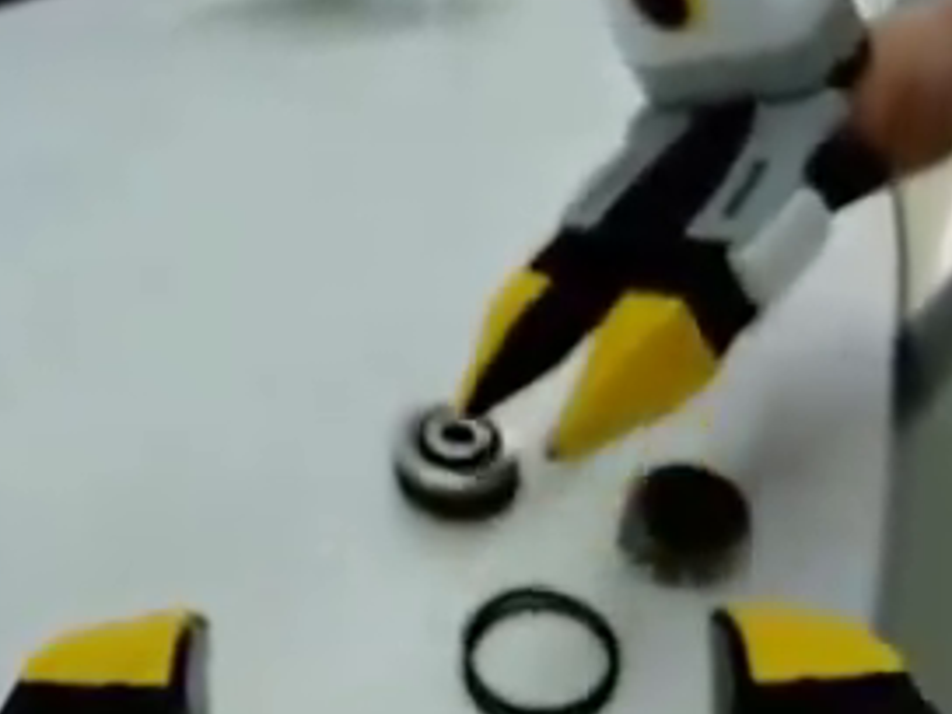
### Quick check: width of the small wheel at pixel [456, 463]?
Best guess: 3.9 cm.

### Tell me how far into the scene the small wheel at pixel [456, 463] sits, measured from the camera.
Looks like 23.2 cm.

